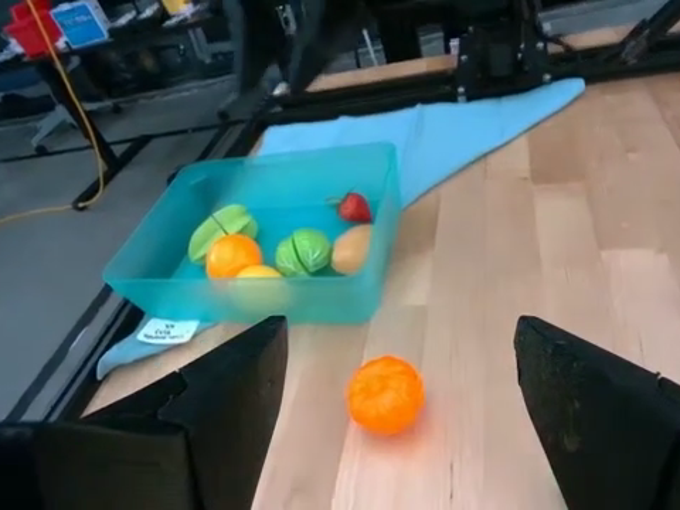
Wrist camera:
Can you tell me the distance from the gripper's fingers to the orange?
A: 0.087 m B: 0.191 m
B: 0.191 m
